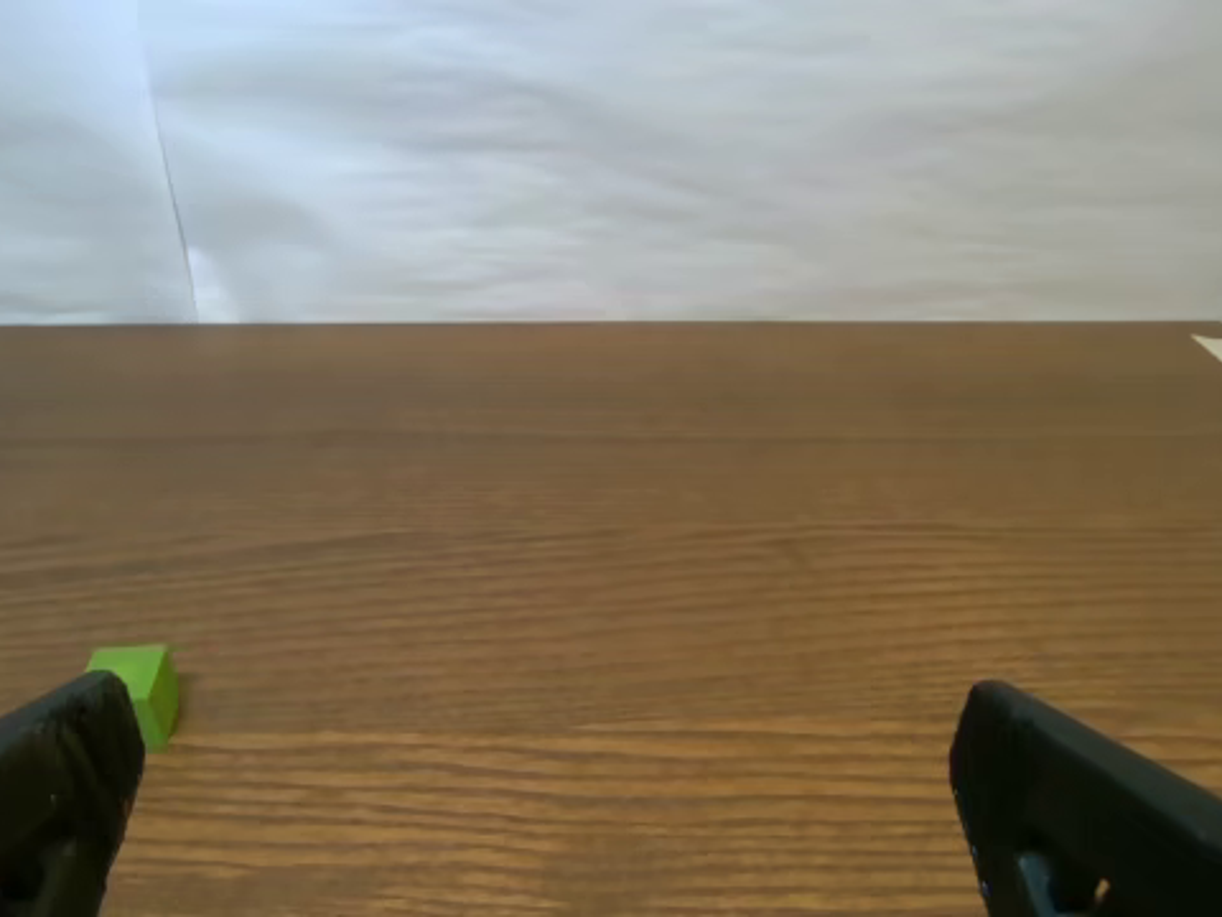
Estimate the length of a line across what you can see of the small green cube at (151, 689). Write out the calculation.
True span ≈ 3.4 cm
Edge pixels: (120, 647), (174, 720)
Apparent span = √((174 - 120)² + (720 - 647)²) = 91 px
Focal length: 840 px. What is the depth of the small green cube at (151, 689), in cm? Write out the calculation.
Distance from the camera = focal length · true span / apparent span = 840 · 3.4 / 91 = 31.4 cm
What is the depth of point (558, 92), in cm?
54.7
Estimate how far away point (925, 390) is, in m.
0.544
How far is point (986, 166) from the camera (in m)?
0.582
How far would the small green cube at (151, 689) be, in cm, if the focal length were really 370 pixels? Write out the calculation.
Distance from the camera = focal length · true span / apparent span = 370 · 3.4 / 91 = 13.8 cm
